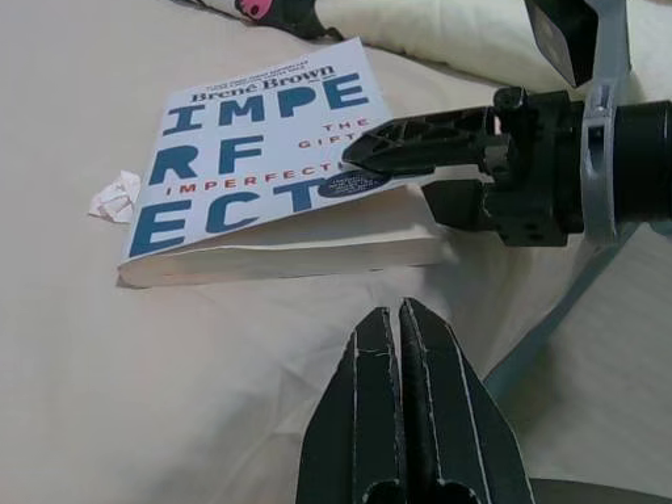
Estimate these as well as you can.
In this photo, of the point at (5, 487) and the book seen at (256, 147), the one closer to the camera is the point at (5, 487).
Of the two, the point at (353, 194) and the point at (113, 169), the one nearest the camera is the point at (353, 194).
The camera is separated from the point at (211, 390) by 7.8 inches.
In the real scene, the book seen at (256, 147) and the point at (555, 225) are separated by 6.4 inches, point to point.
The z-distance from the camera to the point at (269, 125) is 12.5 inches.
